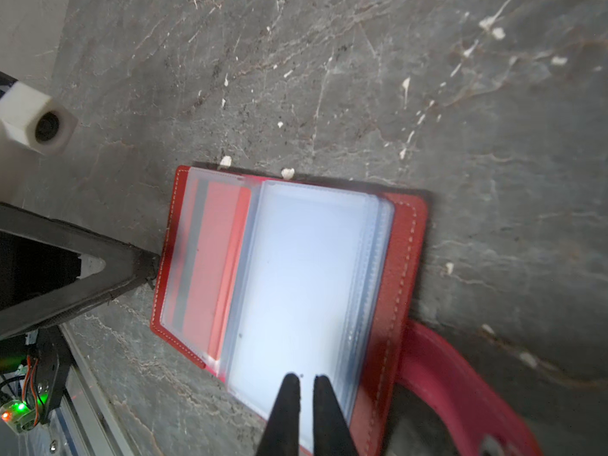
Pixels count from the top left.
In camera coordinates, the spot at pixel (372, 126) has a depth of 122 millimeters.
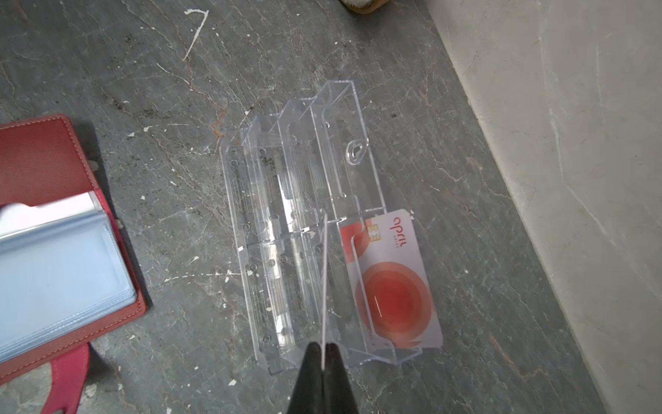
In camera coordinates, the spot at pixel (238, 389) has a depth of 208 millimeters.
